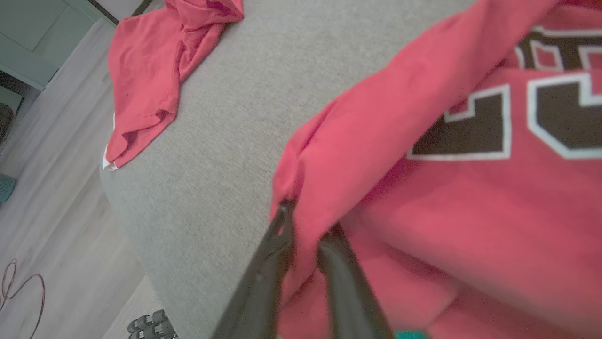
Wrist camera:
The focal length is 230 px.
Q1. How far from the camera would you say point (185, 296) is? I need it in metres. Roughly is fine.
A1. roughly 0.19 m

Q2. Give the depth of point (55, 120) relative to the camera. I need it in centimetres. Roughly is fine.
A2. roughly 161 cm

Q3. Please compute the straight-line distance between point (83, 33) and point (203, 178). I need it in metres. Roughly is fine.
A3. roughly 3.10 m

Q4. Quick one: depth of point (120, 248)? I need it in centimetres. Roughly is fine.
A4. roughly 81 cm

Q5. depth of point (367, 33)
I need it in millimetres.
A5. roughly 167 mm

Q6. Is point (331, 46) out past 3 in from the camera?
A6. yes

